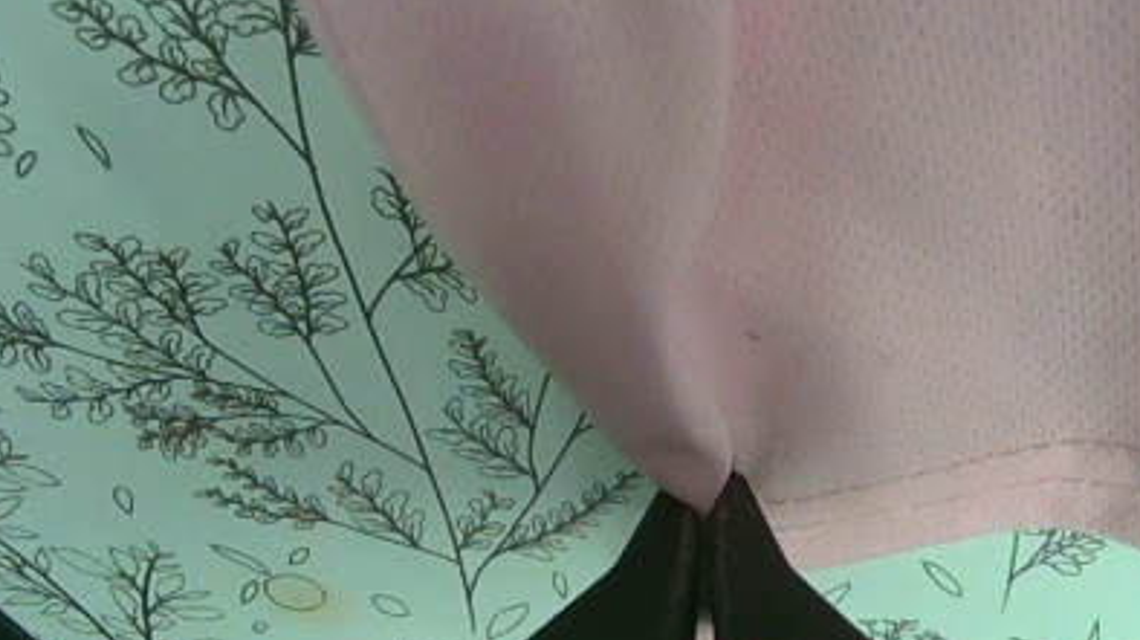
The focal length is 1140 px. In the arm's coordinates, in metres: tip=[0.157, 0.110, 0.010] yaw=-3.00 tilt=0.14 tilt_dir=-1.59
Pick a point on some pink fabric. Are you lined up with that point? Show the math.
Pink fabric: pixel (1008, 82)
Where the gripper would land: (705, 485)
Error right in the picture ≈ 0.029 m
Error up in the picture ≈ 0.061 m
Picture right, in the arm's axes = (cos(yaw), sin(yaw)) = (cos(-3.00), sin(-3.00)) = (-0.990, -0.141)
Picture up, in the arm's axes = (-sin(yaw), cos(yaw)) = (0.141, -0.990)
Move = error right × picture right + error up × picture up = 0.029 × (-0.990, -0.141) + 0.061 × (0.141, -0.990) = (-0.020, -0.064) m
Target = tip + move = (0.157, 0.110) + (-0.020, -0.064) = (0.137, 0.046) m
Length of the move = √((-0.020)² + (-0.064)²) = 0.067 m
Lined up (within 0.02 m)? 0.067 ≥ 0.02, so no
